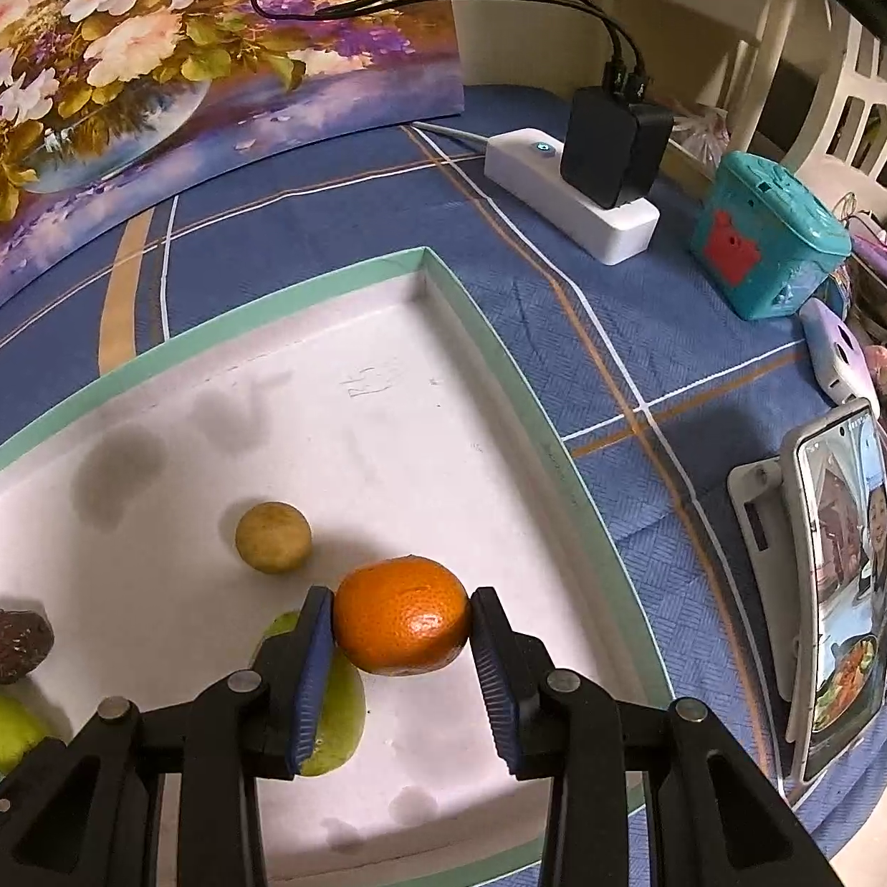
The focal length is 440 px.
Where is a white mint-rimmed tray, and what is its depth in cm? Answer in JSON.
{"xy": [362, 396], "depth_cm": 18.1}
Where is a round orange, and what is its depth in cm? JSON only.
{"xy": [401, 620], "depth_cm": 10.1}
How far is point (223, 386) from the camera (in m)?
0.19
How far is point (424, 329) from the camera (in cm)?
19.0
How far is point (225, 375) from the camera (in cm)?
19.1
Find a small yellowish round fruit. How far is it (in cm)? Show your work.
Pixel: (274, 536)
Opposite edges: (273, 501), (273, 573)
Apparent size = 573 - 501 = 72 px
Real size ≈ 2.5 cm
Distance = focal length * real size / apparent size = 440 * 2.5 / 72 = 15.3 cm
